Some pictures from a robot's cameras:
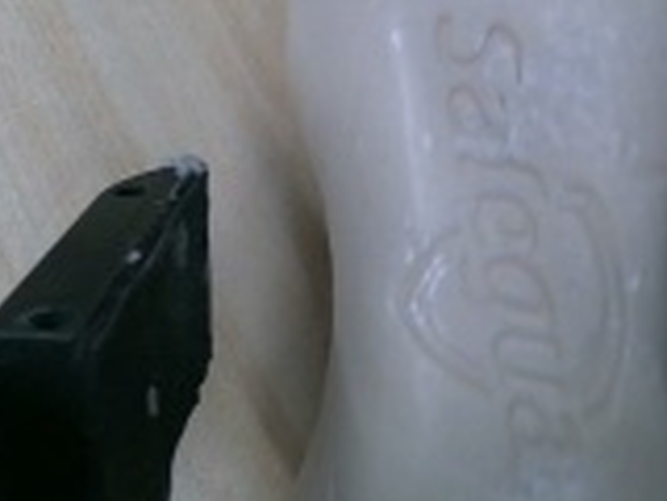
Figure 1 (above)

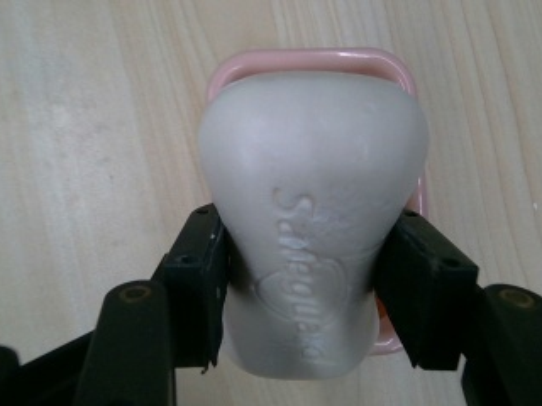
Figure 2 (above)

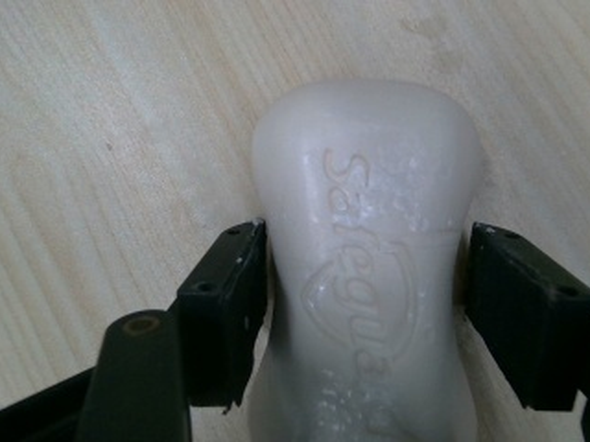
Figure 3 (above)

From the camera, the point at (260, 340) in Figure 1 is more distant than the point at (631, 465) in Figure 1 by three centimetres.
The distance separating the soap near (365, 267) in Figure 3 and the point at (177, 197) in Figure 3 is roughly six centimetres.
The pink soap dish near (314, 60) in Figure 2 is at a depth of fourteen centimetres.
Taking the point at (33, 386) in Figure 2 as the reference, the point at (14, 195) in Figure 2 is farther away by eleven centimetres.
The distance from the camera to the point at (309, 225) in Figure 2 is eight centimetres.
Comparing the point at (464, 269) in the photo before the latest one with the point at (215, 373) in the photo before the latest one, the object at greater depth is the point at (215, 373) in the photo before the latest one.
